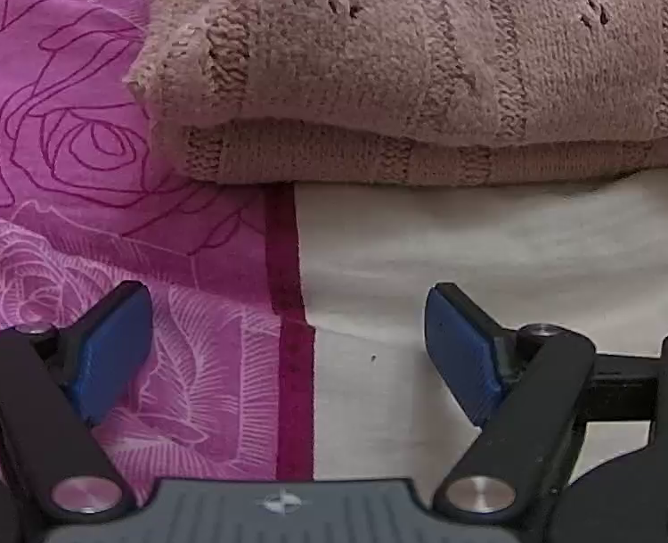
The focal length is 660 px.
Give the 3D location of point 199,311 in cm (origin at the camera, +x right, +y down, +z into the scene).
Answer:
(-3.3, 1.0, 16.5)

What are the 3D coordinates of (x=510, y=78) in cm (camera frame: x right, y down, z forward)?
(4.5, -4.7, 15.9)

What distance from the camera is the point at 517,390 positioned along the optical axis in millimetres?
87

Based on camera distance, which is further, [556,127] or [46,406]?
[556,127]

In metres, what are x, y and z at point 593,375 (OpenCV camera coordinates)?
(0.040, 0.017, 0.097)

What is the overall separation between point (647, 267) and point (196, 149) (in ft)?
0.414

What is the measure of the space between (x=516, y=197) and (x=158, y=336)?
0.103 metres

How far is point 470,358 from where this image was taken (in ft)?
0.382

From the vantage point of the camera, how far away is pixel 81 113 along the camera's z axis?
0.595ft

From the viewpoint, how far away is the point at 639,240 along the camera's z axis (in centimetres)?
17.4

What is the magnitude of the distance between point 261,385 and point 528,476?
3.78 inches

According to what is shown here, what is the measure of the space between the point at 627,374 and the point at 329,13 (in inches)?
3.65

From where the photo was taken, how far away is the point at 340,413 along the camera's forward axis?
155 millimetres

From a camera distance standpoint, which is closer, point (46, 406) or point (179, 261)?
point (46, 406)

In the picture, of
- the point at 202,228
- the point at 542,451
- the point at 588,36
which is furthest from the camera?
the point at 202,228

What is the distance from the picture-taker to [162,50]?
0.449 ft

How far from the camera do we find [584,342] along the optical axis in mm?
101

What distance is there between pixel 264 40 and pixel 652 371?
9.8 centimetres

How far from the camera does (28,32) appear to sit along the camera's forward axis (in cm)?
18.9

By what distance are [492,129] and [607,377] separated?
8.0 centimetres

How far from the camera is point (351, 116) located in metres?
0.150

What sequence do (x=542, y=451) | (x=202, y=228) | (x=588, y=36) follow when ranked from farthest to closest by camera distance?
(x=202, y=228), (x=588, y=36), (x=542, y=451)
